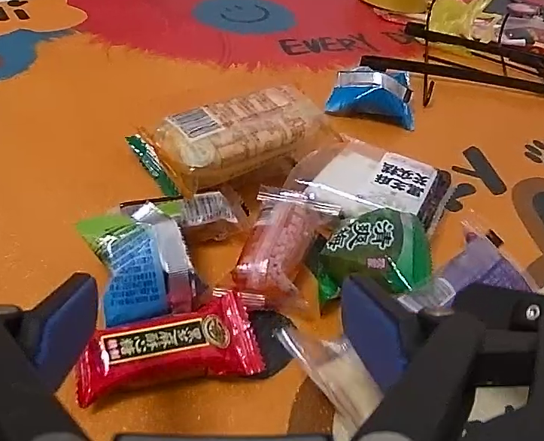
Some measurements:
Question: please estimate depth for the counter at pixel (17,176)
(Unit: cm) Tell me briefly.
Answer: It's about 27.8 centimetres away.

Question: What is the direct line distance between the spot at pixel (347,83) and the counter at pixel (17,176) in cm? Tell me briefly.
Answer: I get 22.1 centimetres.

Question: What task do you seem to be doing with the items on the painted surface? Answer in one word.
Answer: Sorting

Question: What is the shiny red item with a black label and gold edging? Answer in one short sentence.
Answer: It is a wrapped candy or snack.

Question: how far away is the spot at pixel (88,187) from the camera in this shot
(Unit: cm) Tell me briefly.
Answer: 28.3 centimetres from the camera.

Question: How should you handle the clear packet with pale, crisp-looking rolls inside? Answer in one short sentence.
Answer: Grip it gently so the contents don't get crushed.

